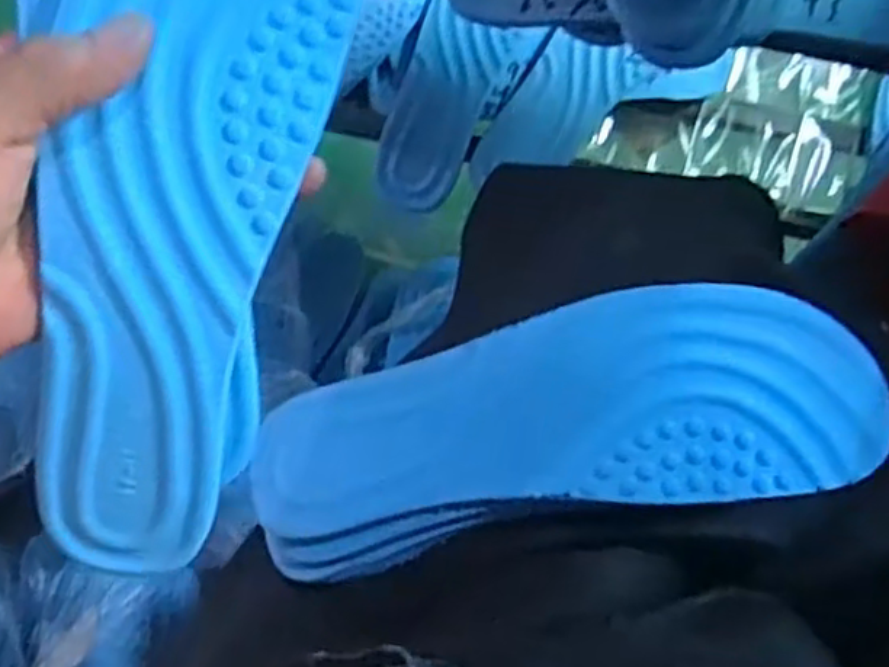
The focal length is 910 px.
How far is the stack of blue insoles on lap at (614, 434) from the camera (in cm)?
37.0
